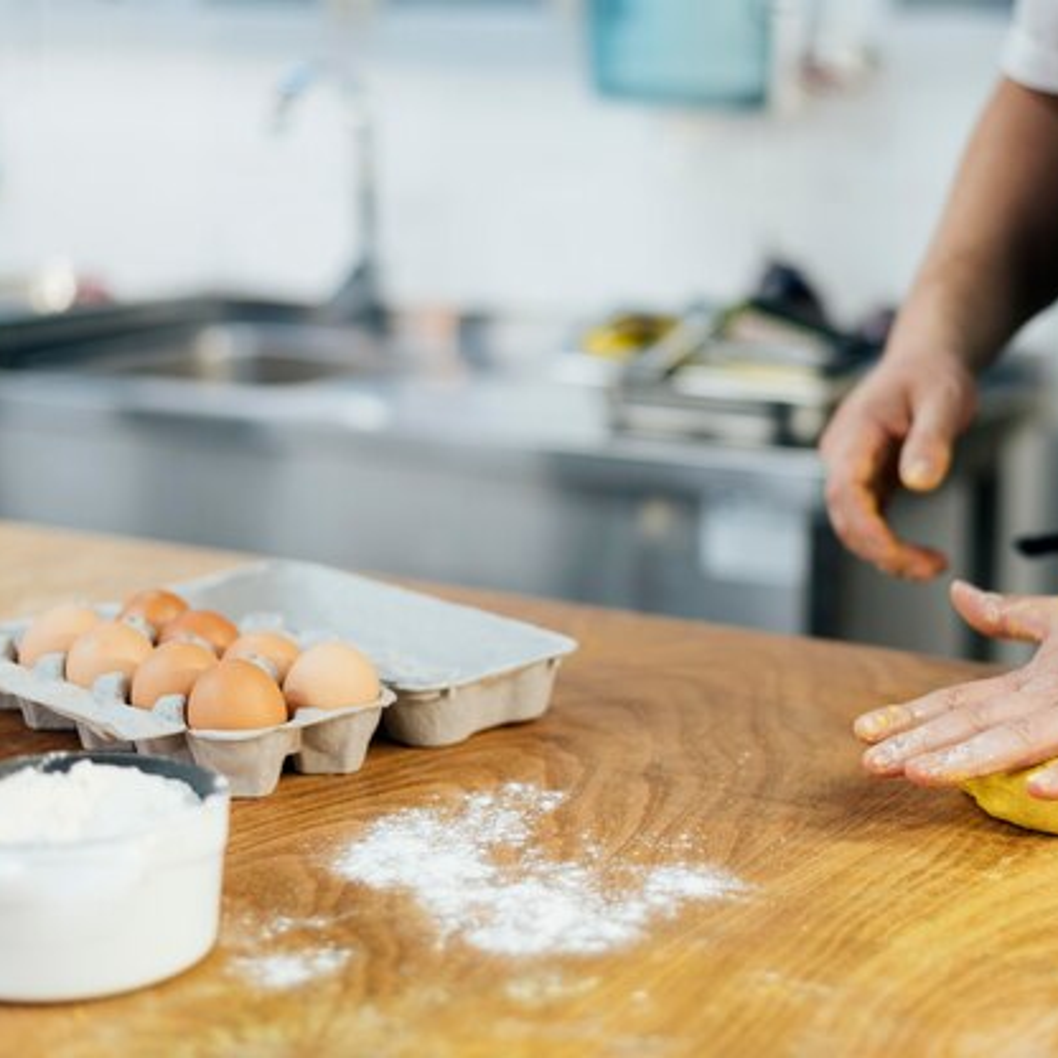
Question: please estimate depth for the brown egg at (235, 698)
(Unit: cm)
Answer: 159.1 centimeters

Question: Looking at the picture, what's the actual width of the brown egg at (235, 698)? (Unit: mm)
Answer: 48 millimeters

